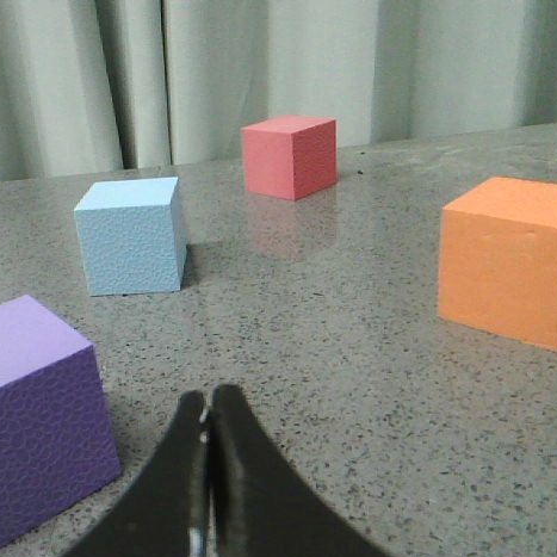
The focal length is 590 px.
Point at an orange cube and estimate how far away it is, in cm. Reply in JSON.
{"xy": [513, 259], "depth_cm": 27.3}
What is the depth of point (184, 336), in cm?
32.6
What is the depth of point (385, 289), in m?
0.350
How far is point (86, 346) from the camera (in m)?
0.207
